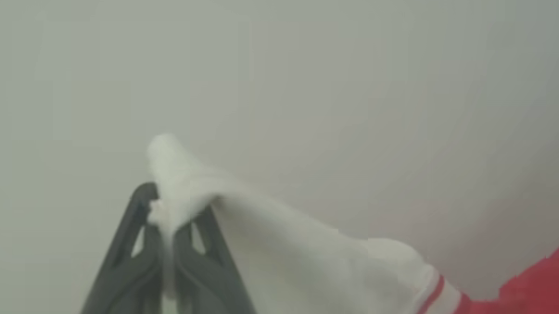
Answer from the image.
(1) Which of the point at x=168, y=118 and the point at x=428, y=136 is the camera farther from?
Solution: The point at x=428, y=136.
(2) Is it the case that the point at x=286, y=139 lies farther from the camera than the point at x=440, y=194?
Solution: No.
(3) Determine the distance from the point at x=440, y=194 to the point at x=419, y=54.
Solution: About 10.1 centimeters.
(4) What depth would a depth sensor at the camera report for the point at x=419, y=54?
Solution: About 34.8 centimeters.
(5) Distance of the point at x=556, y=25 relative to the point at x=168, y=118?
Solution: About 29.9 centimeters.
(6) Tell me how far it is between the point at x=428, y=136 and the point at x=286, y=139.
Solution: About 10.2 centimeters.
